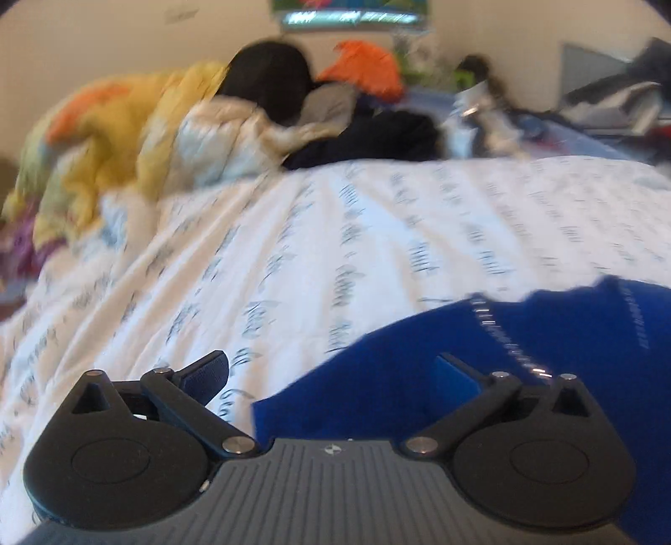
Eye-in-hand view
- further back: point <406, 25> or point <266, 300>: Point <406, 25>
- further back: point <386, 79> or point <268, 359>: Point <386, 79>
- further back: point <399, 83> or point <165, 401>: Point <399, 83>
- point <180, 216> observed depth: 14.2 inches
